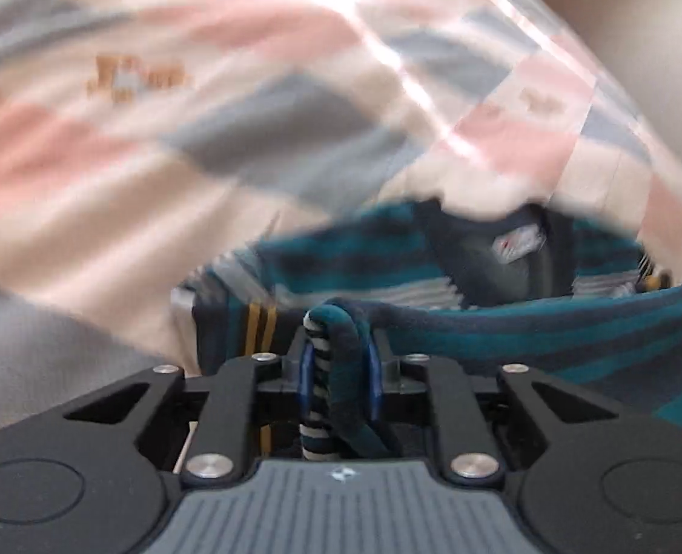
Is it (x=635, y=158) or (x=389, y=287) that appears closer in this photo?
(x=389, y=287)

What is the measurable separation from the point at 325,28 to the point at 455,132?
0.16m

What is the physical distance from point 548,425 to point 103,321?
0.619 ft

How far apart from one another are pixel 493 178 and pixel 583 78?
49.7cm

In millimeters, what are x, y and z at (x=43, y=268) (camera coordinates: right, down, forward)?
(-143, 0, 183)

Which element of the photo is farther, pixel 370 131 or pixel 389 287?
pixel 370 131

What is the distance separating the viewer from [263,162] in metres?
0.28

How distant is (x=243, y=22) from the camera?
1.099 feet

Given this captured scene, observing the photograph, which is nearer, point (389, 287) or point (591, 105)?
point (389, 287)

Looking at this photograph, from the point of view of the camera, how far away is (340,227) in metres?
0.27

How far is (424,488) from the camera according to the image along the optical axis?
0.196 ft

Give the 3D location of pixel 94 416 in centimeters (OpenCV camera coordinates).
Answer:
(-4.9, 2.9, 7.8)

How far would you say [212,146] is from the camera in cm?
26.9

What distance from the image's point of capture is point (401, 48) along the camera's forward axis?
443mm

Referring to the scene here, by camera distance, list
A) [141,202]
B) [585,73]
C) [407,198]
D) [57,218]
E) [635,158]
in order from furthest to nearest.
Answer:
[585,73]
[635,158]
[407,198]
[141,202]
[57,218]

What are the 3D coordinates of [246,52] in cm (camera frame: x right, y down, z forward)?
(-7.5, -17.5, 31.9)

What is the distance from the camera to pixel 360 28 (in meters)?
0.41

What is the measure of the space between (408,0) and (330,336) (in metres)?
0.58

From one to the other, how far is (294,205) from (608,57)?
1.84 meters

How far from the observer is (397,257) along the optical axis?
0.904 feet

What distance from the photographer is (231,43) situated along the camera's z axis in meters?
0.32

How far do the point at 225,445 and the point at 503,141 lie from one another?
0.44 metres

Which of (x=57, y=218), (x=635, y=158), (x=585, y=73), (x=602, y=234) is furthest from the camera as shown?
(x=585, y=73)
